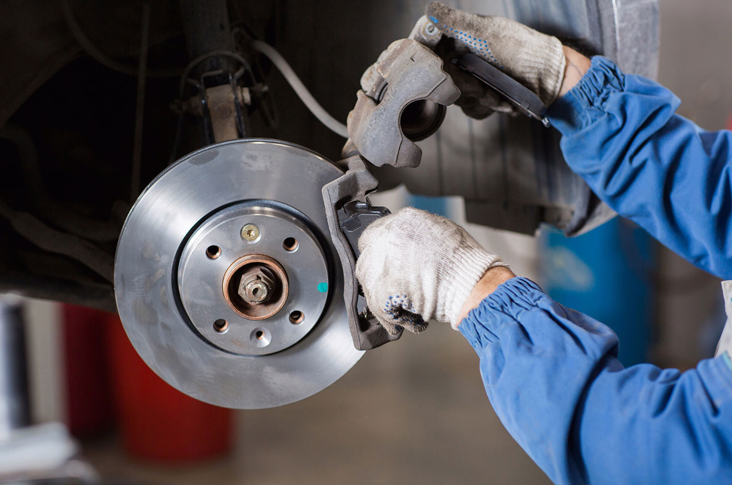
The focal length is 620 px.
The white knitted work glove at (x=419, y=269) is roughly 0.12 metres across.
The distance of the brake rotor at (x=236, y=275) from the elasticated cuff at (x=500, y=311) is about 0.27 metres.
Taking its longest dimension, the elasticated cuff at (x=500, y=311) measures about 0.08 metres.
